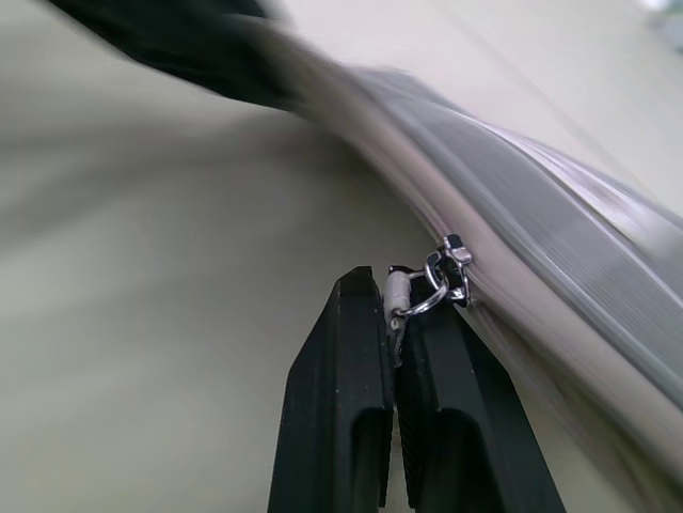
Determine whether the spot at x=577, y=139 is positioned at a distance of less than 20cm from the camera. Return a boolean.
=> false
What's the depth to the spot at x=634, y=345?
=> 6.3cm.
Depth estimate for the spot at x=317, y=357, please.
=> Around 6.7cm.
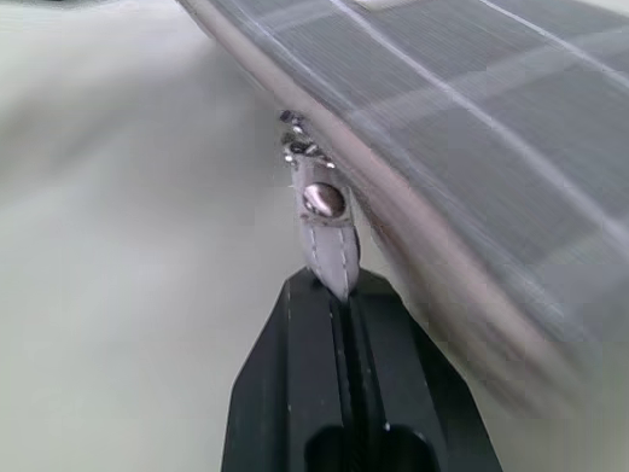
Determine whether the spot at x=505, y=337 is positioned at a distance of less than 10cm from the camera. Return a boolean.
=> true
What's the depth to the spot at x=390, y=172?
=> 7.7cm.
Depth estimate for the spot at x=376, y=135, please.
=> Around 8.1cm.
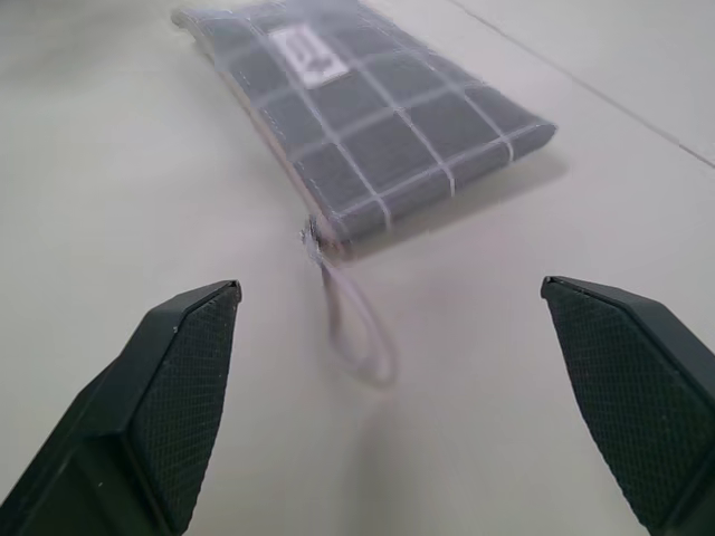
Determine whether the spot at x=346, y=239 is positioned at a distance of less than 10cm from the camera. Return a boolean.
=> false
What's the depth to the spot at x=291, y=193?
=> 20.6cm.
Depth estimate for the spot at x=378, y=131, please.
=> Around 20.4cm.
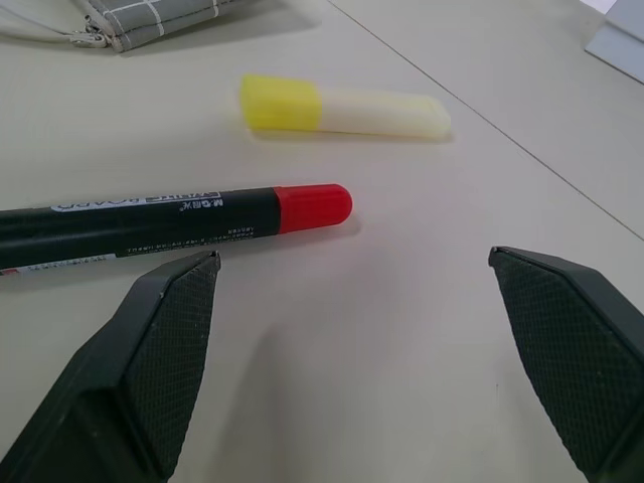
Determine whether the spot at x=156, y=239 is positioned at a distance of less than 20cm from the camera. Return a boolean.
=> true
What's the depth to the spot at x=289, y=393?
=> 11.2cm.
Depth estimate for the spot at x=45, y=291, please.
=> Around 11.4cm.
